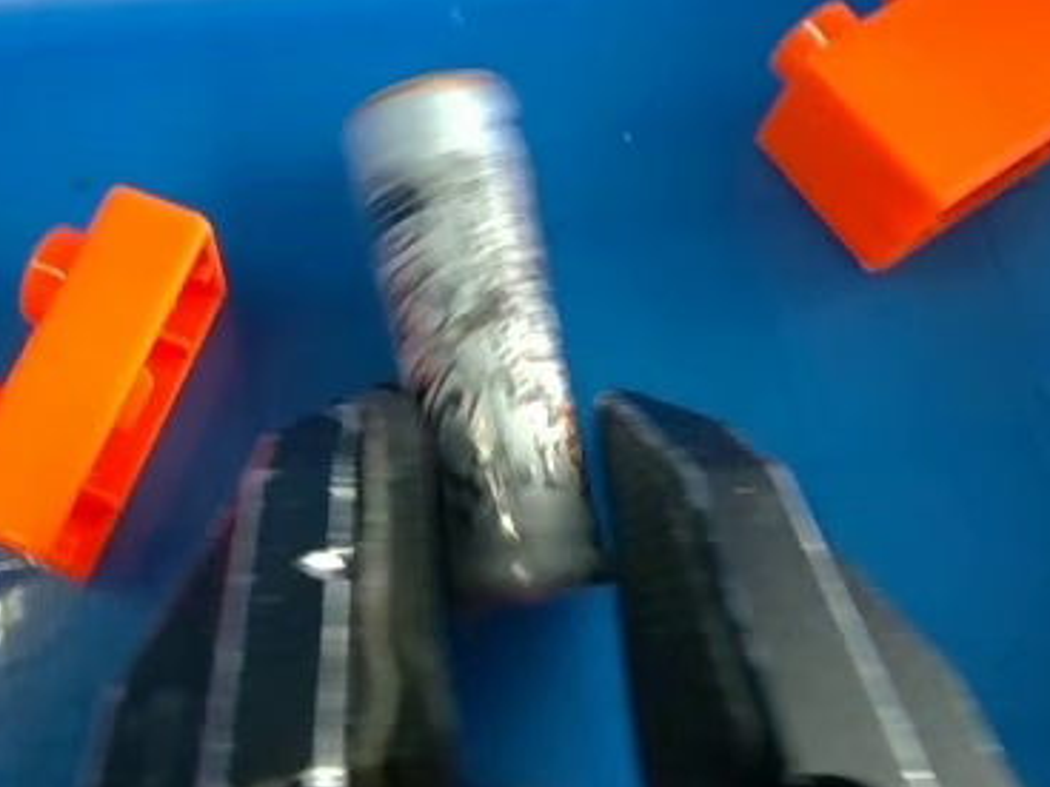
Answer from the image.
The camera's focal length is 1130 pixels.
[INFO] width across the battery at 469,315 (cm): 1.4
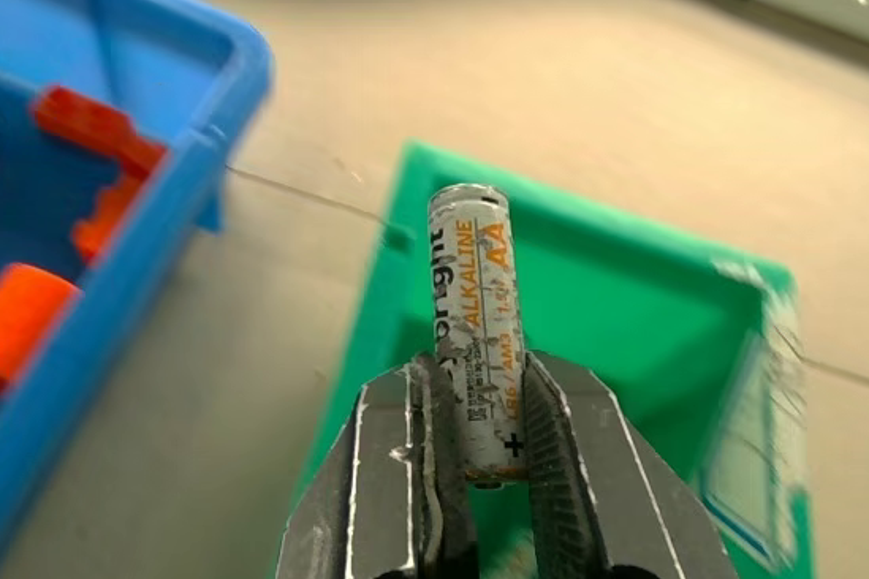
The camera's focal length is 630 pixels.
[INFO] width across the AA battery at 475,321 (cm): 1.3
